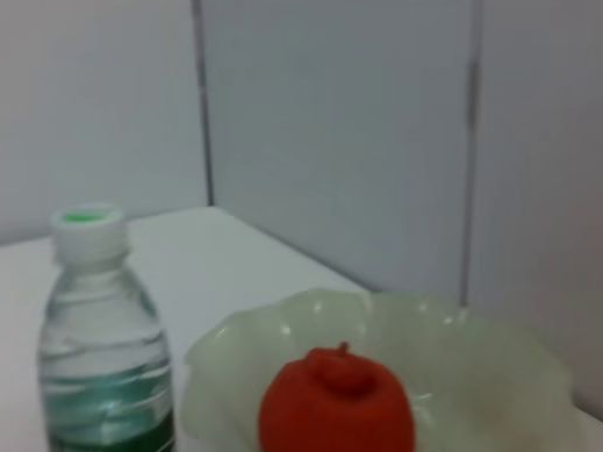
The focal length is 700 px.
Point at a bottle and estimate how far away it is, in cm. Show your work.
Position in the image: (102, 385)
Edges: (38, 346), (166, 339)
Apparent size = √((166 − 38)² + (346 − 339)²) = 128 px
True size ≈ 5.6 cm
Depth = focal length × true size / apparent size = 700 × 5.6 / 128 = 30.6 cm
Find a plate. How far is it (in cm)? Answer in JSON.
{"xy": [495, 378], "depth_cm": 43.1}
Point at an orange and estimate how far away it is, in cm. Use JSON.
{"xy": [337, 413], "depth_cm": 37.5}
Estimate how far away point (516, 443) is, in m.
0.40
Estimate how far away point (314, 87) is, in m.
0.65
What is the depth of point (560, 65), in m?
0.44
